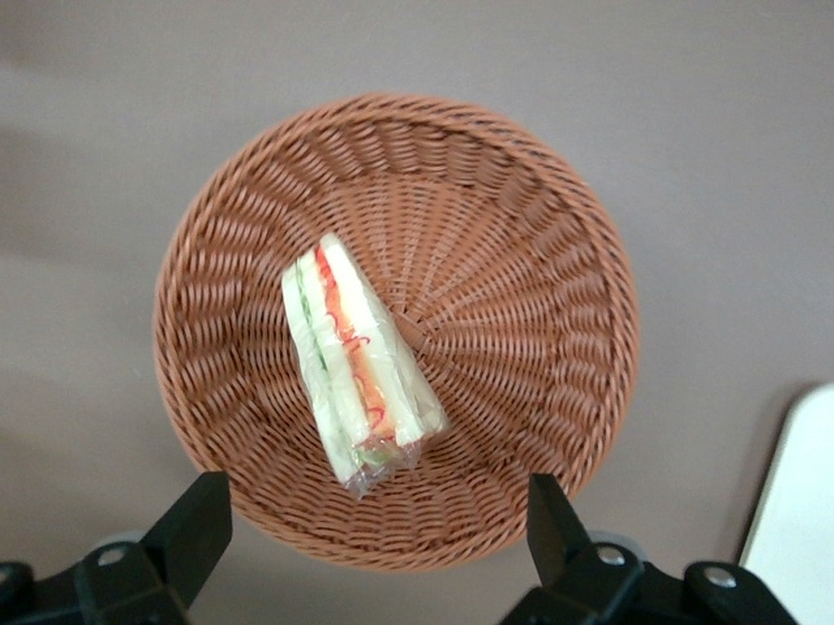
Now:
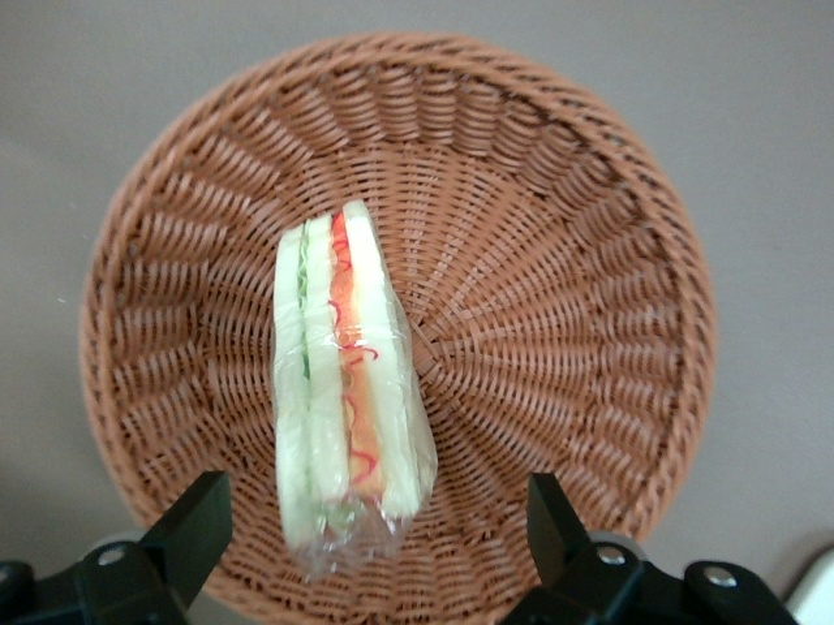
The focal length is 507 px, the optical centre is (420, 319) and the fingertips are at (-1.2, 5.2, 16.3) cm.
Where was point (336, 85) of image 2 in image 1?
[289, 155]
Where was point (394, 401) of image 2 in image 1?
[387, 367]
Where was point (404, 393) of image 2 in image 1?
[395, 361]
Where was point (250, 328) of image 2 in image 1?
[280, 352]
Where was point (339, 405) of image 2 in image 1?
[350, 380]
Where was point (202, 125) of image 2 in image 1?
[202, 214]
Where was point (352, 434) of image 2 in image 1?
[365, 398]
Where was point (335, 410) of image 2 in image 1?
[347, 383]
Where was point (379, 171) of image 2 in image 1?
[340, 205]
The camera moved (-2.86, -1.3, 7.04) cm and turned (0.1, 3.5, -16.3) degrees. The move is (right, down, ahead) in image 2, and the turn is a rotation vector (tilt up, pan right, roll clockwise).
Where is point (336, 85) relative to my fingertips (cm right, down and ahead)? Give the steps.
Same point in image 1: (289, 155)
Lens distortion: small
With the camera's turn undone = (289, 155) rotated by (-0.1, -3.5, 16.3) degrees = (308, 119)
Shift in y = 119 - 85 = 34 px
Pixels from centre = 119 - 319 = -200 px
Depth = (focal length * move down - pixels from centre * move ahead) / shift = (507 * (-1.3) - (-200) * 7.04) / 34 = (-659.1 - (-1408)) / 34 = 748.9 / 34 = 22.0 cm
Right of the camera = (x - centre x) * depth / focal length = (336 - 420) * 22.0 / 507 = -3.6 cm
Down from the camera = (y - centre y) * depth / focal length = (85 - 319) * 22.0 / 507 = -10.2 cm
From the fingertips = (right, down, depth) - fingertips = (-3.6, -10.2, 22.0) - (-1.2, 5.2, 16.3) = (-2.4, -15.4, 5.7) cm
Between the fingers? no
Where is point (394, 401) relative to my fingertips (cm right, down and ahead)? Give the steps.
Same point in image 1: (387, 367)
Lens distortion: small
With the camera's turn undone = (387, 367) rotated by (-0.1, -3.5, 16.3) degrees = (344, 353)
Shift in x = 344 - 394 = -50 px
Pixels from centre = 344 - 420 = -76 px
Depth = (focal length * move right - pixels from centre * move ahead) / shift = (507 * (-2.86) - (-76) * 7.04) / (-50) = (-1450.02 - (-535.04)) / (-50) = -914.98 / (-50) = 18.3 cm
Right of the camera = (x - centre x) * depth / focal length = (394 - 420) * 18.3 / 507 = -0.9 cm
Down from the camera = (y - centre y) * depth / focal length = (401 - 319) * 18.3 / 507 = 3.0 cm
From the fingertips = (right, down, depth) - fingertips = (-0.9, 3.0, 18.3) - (-1.2, 5.2, 16.3) = (0.3, -2.2, 2.0) cm
Between the fingers? no
